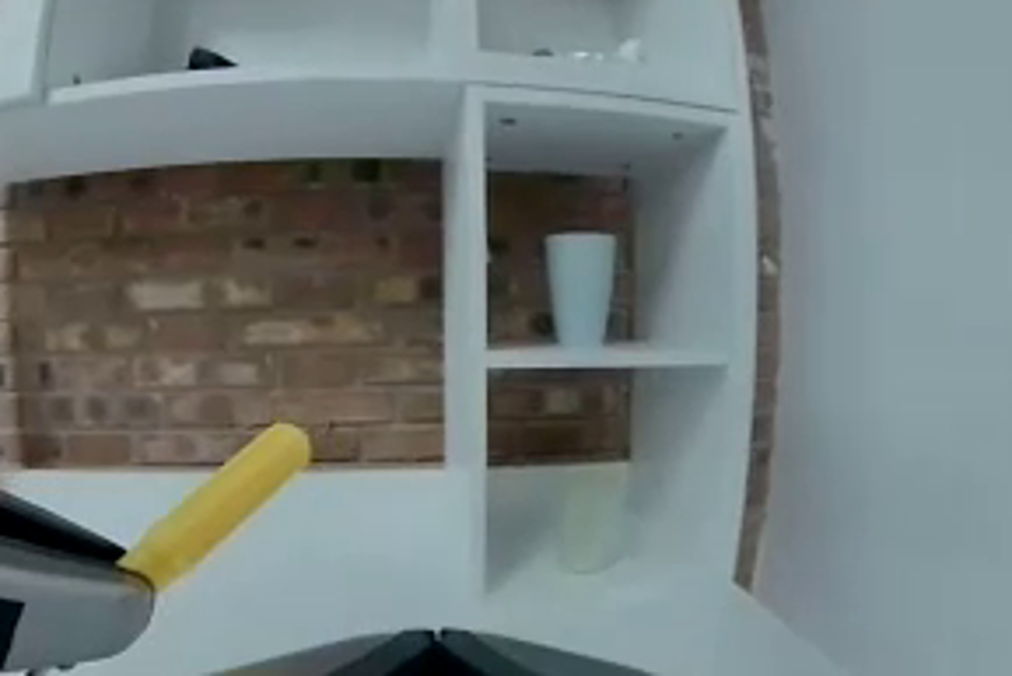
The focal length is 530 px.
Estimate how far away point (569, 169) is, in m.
0.66
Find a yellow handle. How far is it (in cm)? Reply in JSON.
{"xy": [222, 499], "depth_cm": 16.8}
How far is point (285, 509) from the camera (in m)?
0.70
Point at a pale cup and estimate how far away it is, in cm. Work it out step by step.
Position in the image: (579, 288)
Edge pixels: (581, 232), (581, 348)
Span in pixels = 348 − 232 = 116 px
Physical span ≈ 12.4 cm
Distance = focal length × physical span / span in pixels = 530 × 12.4 / 116 = 56.7 cm
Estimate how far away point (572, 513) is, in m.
0.54
